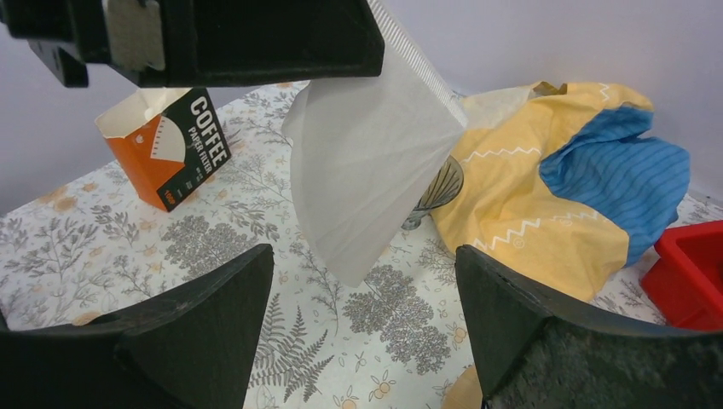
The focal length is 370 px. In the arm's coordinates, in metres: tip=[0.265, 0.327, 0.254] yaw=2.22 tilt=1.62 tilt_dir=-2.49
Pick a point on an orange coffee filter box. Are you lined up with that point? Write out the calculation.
Orange coffee filter box: pixel (165, 145)
Where the gripper would land if lowered straight down: below the picture
Gap right in the picture ≈ -0.254 m
Gap up in the picture ≈ 0.278 m
Picture right, in the arm's axes = (cos(yaw), sin(yaw)) = (cos(2.22), sin(2.22)) = (-0.605, 0.797)
Picture up, in the arm's axes = (-sin(yaw), cos(yaw)) = (-0.797, -0.605)
Move = gap right × picture right + gap up × picture up = -0.254 × (-0.605, 0.797) + 0.278 × (-0.797, -0.605) = (-0.068, -0.371) m
Target = tip + move = (0.265, 0.327) + (-0.068, -0.371) = (0.197, -0.044) m
Distance to move = √((-0.068)² + (-0.371)²) = 0.377 m
Lined up (within 0.02 m)? 0.377 ≥ 0.02, so no
